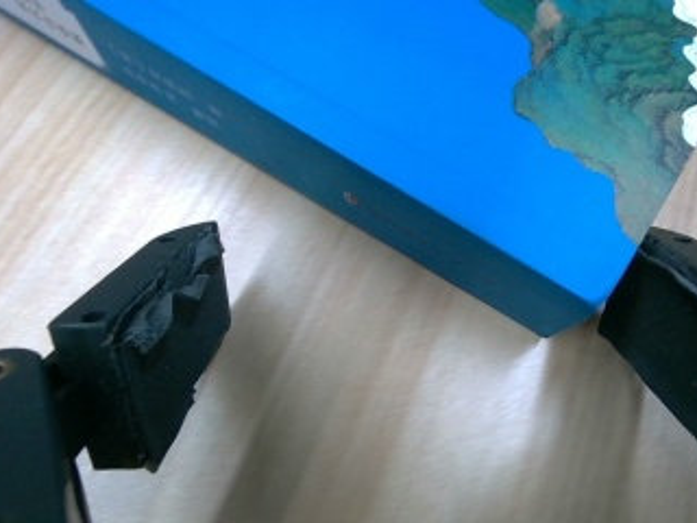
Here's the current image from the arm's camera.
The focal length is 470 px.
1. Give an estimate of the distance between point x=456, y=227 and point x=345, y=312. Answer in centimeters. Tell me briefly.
Looks like 3.8 cm.
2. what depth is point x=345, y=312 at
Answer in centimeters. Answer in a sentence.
It's roughly 10.1 cm from the lens.
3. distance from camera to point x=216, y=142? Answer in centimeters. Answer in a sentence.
It's 11.7 cm away.
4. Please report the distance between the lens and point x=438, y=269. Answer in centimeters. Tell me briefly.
Estimated at 9.9 cm.
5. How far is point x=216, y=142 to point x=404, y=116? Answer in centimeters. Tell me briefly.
approx 5.8 cm
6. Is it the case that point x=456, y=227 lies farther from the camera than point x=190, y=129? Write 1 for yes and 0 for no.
0
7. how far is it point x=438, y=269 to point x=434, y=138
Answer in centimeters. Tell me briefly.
Best guess: 3.2 cm.
